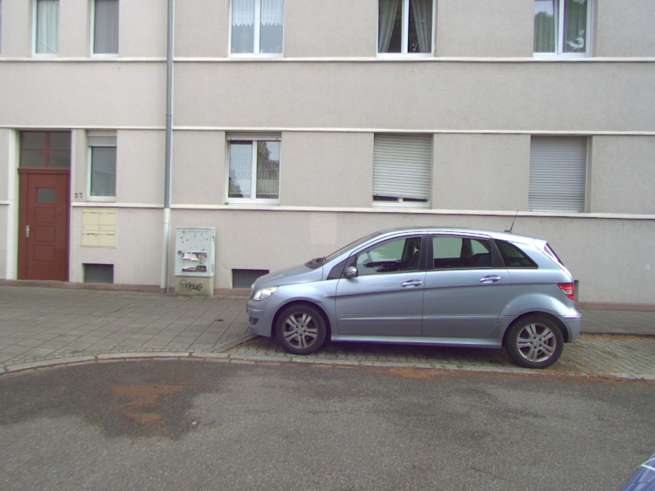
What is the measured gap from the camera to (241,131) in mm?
9747

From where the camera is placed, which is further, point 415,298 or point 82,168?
point 82,168

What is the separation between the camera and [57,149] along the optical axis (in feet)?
37.2

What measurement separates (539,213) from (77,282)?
9659 millimetres

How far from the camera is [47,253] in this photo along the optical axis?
9769 millimetres

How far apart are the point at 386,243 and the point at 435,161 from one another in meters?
4.49

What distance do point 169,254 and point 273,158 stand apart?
3.00 meters

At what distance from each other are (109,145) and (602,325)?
9.86 metres

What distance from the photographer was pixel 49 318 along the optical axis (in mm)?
6679

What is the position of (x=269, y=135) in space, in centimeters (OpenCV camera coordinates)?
(-123, -224, 975)

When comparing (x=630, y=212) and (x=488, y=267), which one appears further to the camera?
(x=630, y=212)

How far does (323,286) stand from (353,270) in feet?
1.44

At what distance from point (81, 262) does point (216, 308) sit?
12.4 feet

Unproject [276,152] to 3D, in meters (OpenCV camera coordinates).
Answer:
(-1.13, -1.95, 10.11)

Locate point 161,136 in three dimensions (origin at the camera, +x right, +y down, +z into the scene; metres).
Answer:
(-3.53, -2.22, 9.56)

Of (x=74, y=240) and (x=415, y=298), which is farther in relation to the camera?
(x=74, y=240)

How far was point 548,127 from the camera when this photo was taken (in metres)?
9.85

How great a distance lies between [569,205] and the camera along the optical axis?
391 inches

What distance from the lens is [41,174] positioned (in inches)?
381

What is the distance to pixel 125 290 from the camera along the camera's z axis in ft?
31.4

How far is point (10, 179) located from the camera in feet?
31.4
